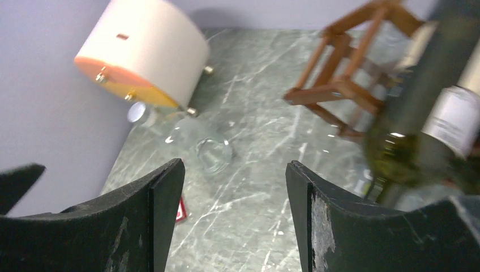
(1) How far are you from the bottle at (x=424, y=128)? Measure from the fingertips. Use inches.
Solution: 5.9 inches
